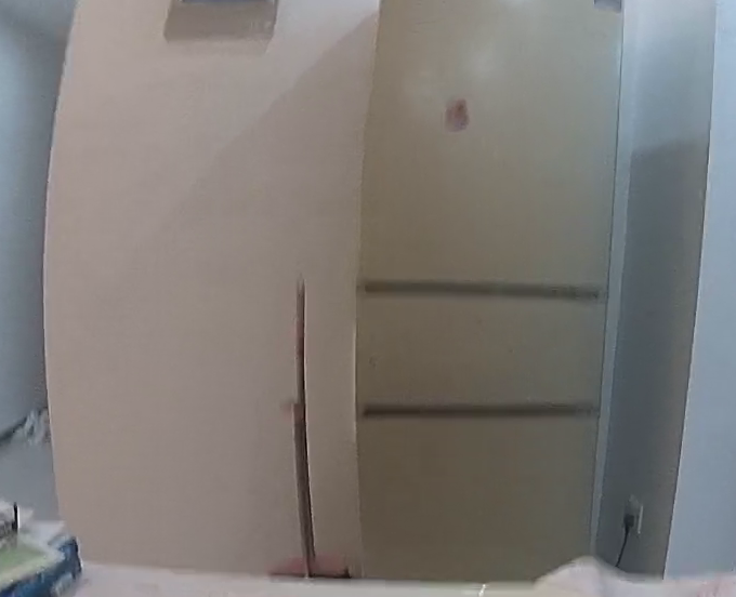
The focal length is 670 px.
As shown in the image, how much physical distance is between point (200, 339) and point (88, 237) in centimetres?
45.3

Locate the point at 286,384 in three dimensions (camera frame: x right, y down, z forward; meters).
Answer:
(-0.224, 0.224, 1.792)

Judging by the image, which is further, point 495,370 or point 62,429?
point 62,429

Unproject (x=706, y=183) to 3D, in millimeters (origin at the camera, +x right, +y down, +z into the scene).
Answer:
(767, -298, 1404)

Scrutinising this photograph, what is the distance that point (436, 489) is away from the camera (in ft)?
4.378

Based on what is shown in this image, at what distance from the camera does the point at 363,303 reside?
131.9 centimetres

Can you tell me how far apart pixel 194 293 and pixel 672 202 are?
1.277m

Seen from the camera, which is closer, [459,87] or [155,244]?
[459,87]

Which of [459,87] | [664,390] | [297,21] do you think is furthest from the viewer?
[297,21]

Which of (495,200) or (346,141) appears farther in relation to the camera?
(346,141)

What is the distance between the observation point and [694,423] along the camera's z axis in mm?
1424

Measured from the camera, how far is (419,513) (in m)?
1.338

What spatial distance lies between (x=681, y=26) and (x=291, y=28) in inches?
41.28

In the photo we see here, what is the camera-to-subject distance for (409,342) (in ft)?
4.339

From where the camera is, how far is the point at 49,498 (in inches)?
106.68

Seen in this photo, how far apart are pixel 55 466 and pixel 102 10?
131.7 cm

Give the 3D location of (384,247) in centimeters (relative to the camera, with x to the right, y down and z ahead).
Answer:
(3.1, -10.1, 131.4)

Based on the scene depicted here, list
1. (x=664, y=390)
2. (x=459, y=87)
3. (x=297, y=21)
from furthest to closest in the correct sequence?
1. (x=297, y=21)
2. (x=664, y=390)
3. (x=459, y=87)

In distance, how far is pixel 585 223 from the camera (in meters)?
1.319

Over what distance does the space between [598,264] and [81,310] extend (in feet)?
4.535

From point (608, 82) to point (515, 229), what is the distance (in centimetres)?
38.6

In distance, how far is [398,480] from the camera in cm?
133.3

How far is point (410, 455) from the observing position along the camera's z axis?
4.368ft
